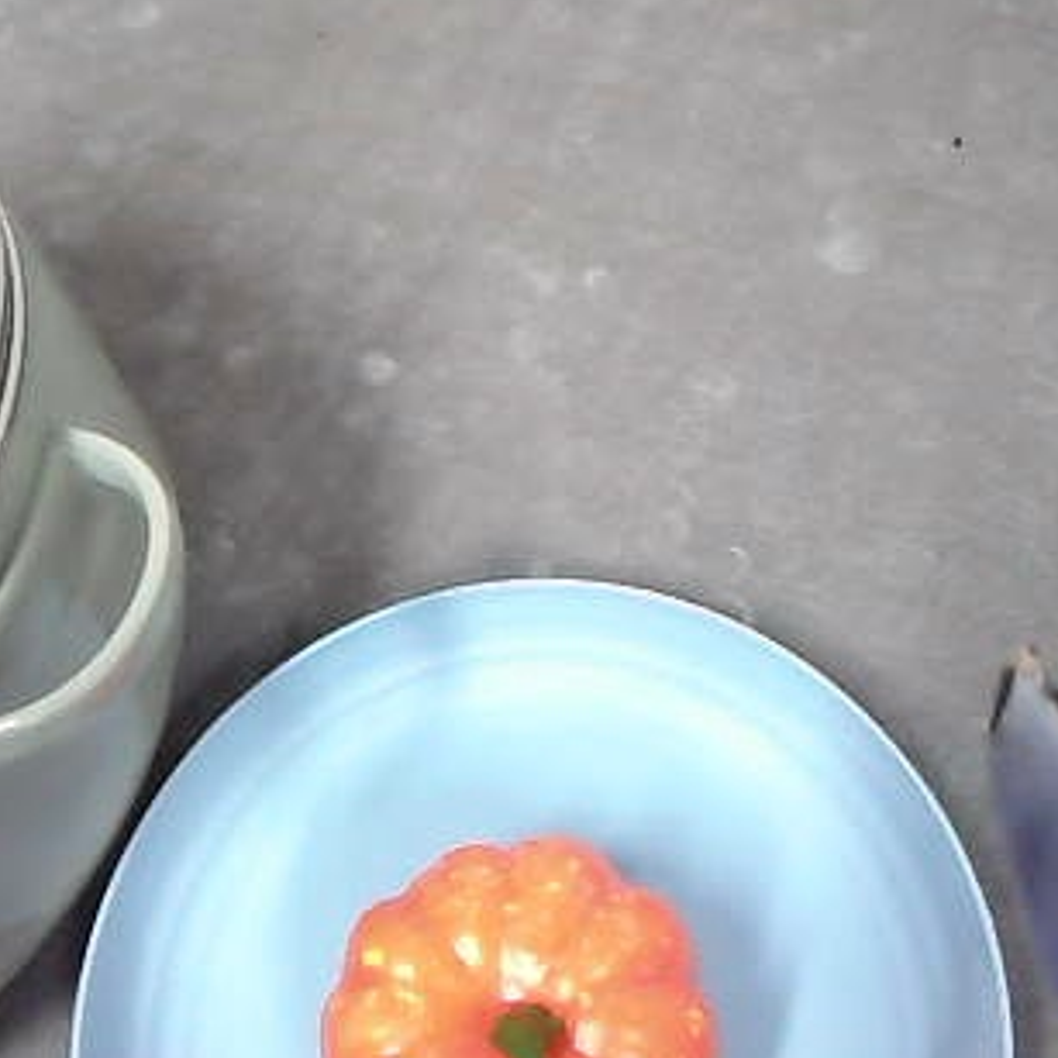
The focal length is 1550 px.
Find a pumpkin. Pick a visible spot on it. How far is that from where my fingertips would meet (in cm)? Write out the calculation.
Where the fingertips would meet: at (453, 708), depth ~ 13.4 cm
Pumpkin: at (518, 966), depth ~ 30.5 cm
Ahead = object depth - fingertip depth = 30.5 - 13.4 = 17.1 cm
Right of the fingertips ~ 1.3 cm
Down from the fingertips ~ 8.4 cm
Straight-line distance = sqrt(ahead**2 + right**2 + down**2) = sqrt(17.1**2 + 1.3**2 + 8.4**2) = 19.1 cm
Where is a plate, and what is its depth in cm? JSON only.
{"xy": [808, 790], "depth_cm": 36.8}
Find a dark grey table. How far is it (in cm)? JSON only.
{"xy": [773, 36], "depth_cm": 52.5}
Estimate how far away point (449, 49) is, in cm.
54.4
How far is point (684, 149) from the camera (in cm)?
50.1
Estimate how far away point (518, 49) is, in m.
0.539
